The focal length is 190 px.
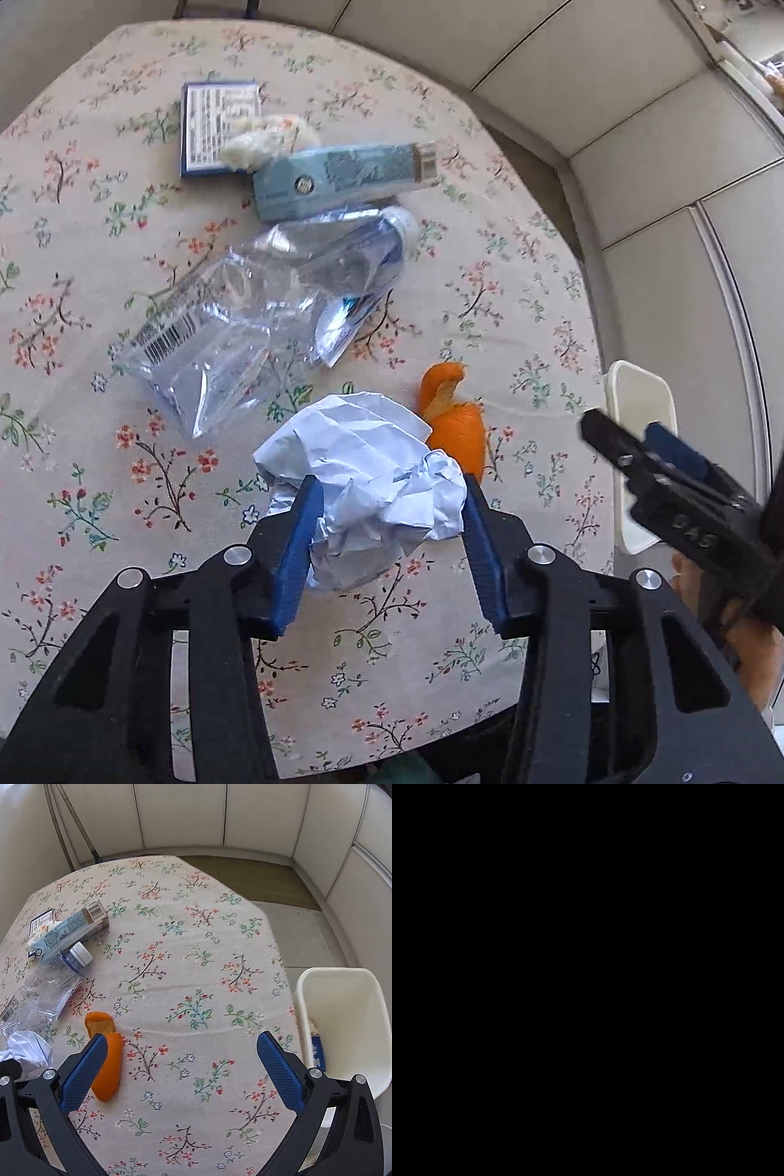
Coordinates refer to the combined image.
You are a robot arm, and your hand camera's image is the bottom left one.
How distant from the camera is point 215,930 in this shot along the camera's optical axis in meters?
0.265

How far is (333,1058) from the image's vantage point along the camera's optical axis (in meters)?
0.340

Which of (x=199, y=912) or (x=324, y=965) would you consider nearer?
(x=199, y=912)

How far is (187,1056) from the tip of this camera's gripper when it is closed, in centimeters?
7.3

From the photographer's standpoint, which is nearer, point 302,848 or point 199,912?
point 199,912

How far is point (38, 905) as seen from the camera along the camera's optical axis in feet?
1.019

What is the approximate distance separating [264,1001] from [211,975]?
7.3 centimetres

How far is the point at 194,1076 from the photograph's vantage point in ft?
0.581

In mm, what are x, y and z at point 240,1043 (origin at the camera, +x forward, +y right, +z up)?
(193, 50, -69)

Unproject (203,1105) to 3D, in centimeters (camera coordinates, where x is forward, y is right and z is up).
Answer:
(16.2, 1.0, -13.0)

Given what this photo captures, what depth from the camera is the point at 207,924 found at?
0.888ft

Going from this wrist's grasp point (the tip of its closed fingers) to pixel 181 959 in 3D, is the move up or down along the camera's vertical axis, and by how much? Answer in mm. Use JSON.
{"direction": "up", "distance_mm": 66}

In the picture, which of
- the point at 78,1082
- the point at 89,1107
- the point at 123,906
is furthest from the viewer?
the point at 123,906

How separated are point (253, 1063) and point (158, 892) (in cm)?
30.6

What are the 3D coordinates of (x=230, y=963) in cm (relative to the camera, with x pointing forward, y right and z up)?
(23.8, 4.5, 2.1)

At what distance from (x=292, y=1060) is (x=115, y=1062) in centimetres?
16.0

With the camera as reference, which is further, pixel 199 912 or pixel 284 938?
pixel 284 938

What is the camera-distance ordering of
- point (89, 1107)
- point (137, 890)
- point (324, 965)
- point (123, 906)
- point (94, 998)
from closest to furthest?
point (89, 1107) → point (94, 998) → point (123, 906) → point (137, 890) → point (324, 965)

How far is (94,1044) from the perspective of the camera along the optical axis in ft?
0.291

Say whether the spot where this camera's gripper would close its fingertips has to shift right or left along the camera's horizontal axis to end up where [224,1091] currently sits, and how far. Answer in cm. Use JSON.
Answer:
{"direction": "right", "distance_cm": 4.1}

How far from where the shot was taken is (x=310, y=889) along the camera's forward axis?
759mm

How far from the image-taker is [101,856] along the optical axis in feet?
2.485

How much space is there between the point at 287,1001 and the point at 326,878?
0.745 m

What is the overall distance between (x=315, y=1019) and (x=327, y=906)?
623 millimetres

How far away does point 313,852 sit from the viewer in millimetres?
591

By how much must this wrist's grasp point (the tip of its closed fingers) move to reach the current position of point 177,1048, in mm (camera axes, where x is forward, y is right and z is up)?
(62, -11, -35)

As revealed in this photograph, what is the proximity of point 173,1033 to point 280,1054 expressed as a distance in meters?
0.135
